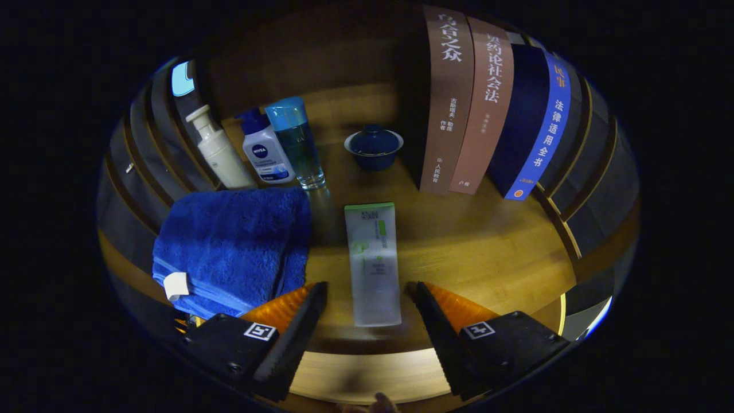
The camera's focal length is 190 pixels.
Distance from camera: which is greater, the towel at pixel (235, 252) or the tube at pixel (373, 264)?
The tube
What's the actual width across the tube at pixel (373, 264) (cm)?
4.4 centimetres
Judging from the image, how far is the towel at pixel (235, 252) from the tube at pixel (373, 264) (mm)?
121 millimetres
